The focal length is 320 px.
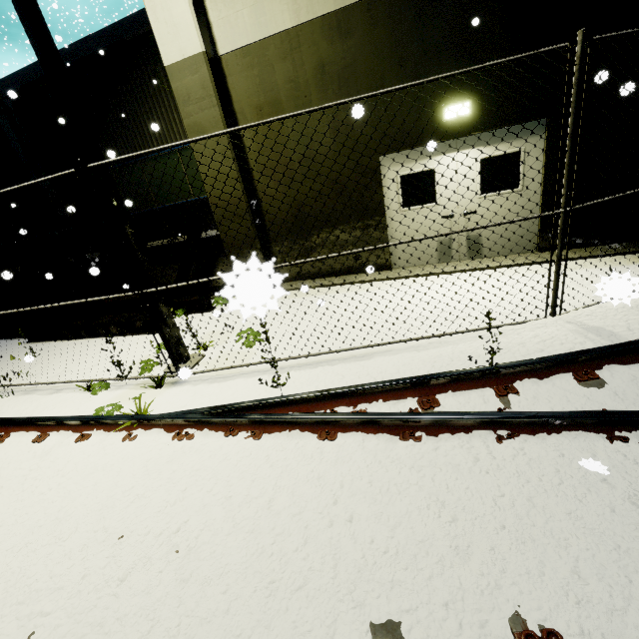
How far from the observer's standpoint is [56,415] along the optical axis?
175 inches

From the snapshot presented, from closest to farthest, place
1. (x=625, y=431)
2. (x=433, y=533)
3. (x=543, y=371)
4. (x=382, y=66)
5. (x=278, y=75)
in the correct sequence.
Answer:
(x=433, y=533) < (x=625, y=431) < (x=543, y=371) < (x=382, y=66) < (x=278, y=75)

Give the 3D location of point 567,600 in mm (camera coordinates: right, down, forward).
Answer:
(1293, 1465, 1665)

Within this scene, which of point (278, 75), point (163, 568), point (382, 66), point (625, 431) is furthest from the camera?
point (278, 75)

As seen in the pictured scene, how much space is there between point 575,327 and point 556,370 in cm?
107

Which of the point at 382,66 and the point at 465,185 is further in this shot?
the point at 465,185

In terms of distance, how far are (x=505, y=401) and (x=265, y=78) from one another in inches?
289

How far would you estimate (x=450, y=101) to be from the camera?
5953 millimetres

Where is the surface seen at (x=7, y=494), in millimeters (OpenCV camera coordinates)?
(-3206, 1801, 3283)

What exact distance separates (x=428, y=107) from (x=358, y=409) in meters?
5.94

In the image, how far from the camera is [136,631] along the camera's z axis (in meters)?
1.95

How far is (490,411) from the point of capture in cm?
272

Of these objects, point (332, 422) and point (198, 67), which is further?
point (198, 67)

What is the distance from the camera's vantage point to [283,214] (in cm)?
774

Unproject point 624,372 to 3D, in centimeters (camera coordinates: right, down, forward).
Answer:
(282, 49, 295)

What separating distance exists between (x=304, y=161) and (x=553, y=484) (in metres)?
7.01

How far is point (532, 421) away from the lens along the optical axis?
2.62m

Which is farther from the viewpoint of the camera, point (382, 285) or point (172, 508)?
point (382, 285)

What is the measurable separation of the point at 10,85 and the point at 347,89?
22679mm

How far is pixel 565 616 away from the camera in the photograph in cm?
160

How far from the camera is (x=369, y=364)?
4105mm

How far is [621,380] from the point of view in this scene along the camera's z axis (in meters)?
2.89

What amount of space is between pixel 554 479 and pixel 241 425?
2.73 metres
